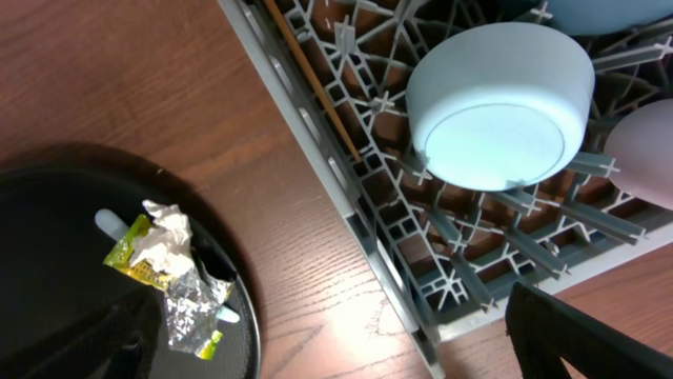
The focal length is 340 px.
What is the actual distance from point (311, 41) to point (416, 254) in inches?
8.41

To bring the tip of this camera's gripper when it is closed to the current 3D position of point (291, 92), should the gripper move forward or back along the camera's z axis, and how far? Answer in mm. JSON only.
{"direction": "forward", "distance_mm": 135}

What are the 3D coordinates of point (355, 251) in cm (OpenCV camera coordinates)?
(2.2, 6.2, 33.6)

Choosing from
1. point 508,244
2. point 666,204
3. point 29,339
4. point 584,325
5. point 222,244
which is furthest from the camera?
point 29,339

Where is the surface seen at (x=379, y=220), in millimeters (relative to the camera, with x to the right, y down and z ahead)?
(41, 29, 306)

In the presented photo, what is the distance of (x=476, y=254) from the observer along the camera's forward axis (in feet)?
1.058

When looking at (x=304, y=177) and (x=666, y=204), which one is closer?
(x=666, y=204)

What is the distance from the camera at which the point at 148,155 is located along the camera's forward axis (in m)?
0.328

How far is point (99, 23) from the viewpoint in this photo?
0.306 metres

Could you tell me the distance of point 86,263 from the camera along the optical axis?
35.0cm

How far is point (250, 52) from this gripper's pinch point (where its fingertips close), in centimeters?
17.0

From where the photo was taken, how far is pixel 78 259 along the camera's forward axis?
35.0 centimetres

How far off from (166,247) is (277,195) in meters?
0.107

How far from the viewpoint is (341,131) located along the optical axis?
0.957 feet

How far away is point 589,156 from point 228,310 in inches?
13.09

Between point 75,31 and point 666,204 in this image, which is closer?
point 666,204

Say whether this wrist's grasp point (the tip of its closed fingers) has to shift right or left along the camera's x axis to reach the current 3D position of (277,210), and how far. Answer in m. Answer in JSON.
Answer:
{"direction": "left", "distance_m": 0.054}

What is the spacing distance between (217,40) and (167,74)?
5.6cm

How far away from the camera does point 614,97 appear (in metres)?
0.275

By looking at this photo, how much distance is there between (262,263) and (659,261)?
381 mm

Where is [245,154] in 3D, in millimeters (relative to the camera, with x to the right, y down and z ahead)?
(-83, -32, 322)

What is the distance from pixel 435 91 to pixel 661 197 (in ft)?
0.568

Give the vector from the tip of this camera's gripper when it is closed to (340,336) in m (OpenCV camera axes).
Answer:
(0.007, 0.120, 0.261)

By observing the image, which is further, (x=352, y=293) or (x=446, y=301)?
(x=352, y=293)

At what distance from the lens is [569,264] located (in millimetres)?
297

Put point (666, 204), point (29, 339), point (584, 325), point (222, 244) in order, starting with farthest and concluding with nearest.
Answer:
point (29, 339) → point (222, 244) → point (666, 204) → point (584, 325)

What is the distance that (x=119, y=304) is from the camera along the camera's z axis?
3.10 inches
